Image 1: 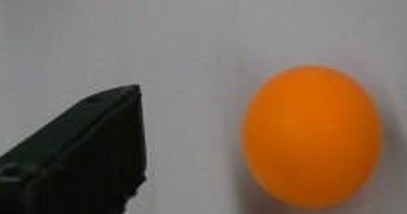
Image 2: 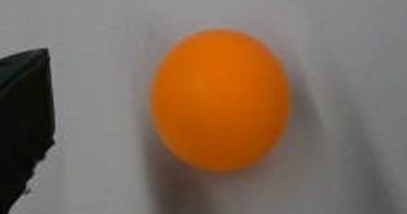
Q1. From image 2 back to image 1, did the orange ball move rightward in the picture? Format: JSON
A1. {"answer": "yes"}

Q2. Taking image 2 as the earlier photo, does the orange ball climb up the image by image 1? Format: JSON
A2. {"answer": "no"}

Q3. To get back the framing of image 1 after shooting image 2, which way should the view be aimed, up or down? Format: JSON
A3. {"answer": "up"}

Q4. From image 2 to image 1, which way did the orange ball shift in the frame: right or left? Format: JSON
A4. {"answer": "right"}

